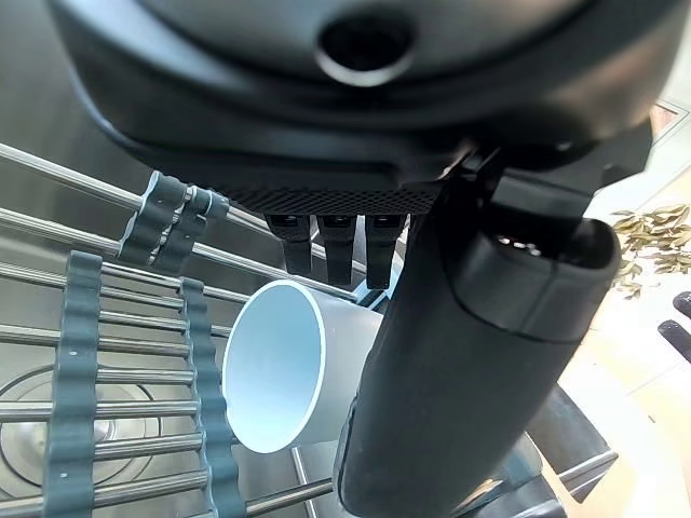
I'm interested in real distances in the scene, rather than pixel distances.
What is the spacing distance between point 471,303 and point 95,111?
72mm

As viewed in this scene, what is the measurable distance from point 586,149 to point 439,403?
6.2 centimetres

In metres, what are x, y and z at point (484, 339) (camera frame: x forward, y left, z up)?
(0.068, -0.025, -0.014)

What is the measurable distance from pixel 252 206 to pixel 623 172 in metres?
0.08

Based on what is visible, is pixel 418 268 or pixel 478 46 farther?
pixel 418 268

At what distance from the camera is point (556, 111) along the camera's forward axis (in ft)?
0.16

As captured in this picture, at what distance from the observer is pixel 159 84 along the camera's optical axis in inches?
1.90

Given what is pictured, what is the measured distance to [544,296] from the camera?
0.06 m

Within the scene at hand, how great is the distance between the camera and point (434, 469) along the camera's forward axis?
9.3cm

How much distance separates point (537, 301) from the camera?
61mm

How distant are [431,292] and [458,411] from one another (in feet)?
0.11

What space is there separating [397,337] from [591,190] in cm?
5.0

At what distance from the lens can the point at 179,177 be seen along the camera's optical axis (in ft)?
0.21

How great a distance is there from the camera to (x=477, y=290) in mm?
63

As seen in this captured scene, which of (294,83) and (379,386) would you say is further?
(379,386)

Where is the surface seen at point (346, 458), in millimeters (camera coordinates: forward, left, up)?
(113, 5, -64)

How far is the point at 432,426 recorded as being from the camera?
0.280 ft

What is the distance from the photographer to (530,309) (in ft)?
0.20

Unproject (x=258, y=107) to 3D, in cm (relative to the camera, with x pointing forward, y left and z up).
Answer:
(4.9, 1.5, 2.5)

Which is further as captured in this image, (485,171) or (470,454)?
(470,454)

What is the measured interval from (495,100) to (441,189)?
0.03 m
